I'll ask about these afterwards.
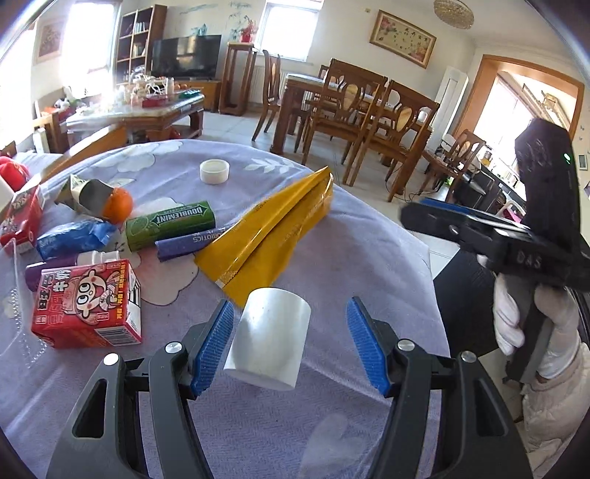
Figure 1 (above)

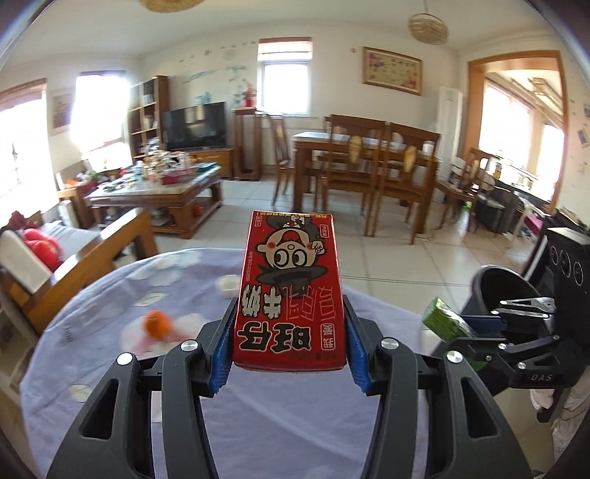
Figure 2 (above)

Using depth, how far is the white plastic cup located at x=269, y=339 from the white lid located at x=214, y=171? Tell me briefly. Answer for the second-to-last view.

7.7in

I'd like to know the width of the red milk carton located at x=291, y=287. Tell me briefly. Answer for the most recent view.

Somewhere near 1.7in.

